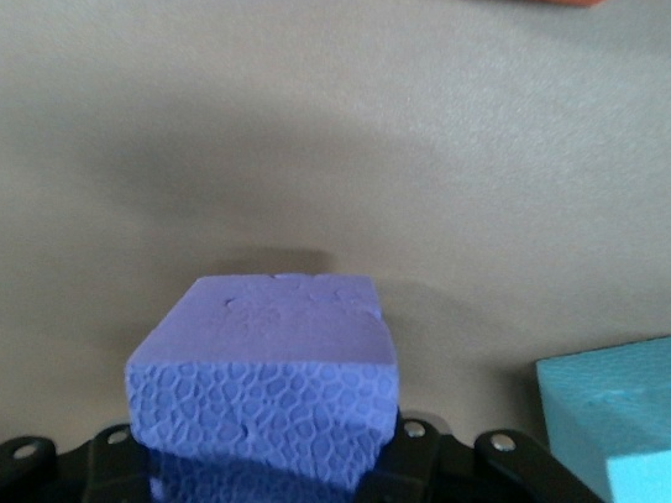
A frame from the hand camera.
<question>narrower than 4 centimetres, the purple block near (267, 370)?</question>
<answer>no</answer>
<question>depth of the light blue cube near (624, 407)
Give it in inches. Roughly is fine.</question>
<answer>6 inches</answer>
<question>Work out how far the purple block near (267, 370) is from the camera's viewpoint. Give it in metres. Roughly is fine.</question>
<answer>0.10 metres</answer>
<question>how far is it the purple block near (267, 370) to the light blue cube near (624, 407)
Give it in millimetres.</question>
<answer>122 millimetres</answer>
